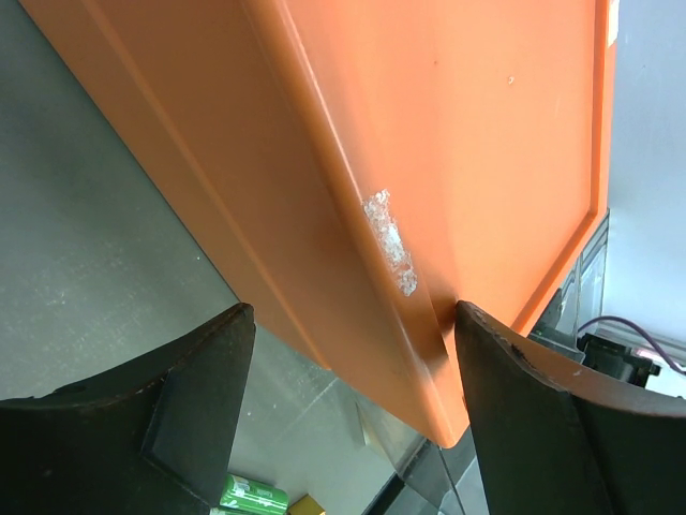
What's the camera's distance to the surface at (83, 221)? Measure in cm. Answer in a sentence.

The surface at (83, 221) has a depth from the camera of 18.3 cm.

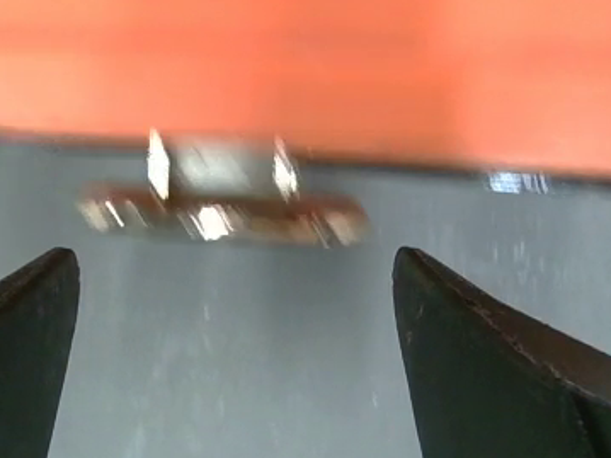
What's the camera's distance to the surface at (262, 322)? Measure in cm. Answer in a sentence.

The surface at (262, 322) has a depth from the camera of 20.9 cm.

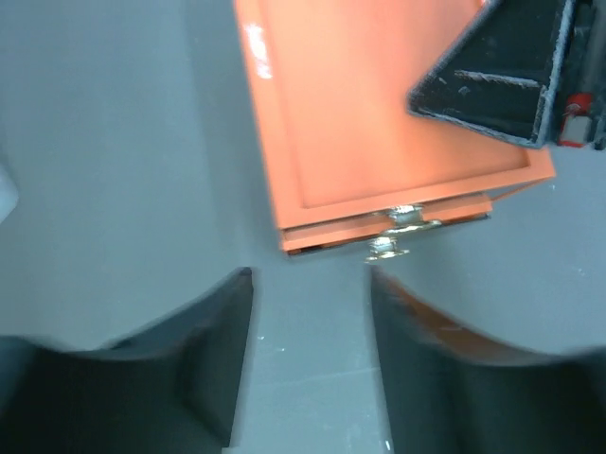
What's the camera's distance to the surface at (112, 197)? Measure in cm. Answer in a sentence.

The surface at (112, 197) has a depth from the camera of 35.2 cm.

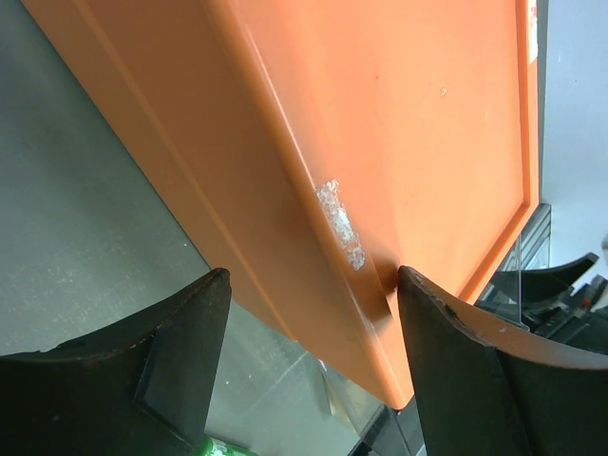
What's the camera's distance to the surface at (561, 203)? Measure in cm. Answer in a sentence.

The surface at (561, 203) has a depth from the camera of 73.6 cm.

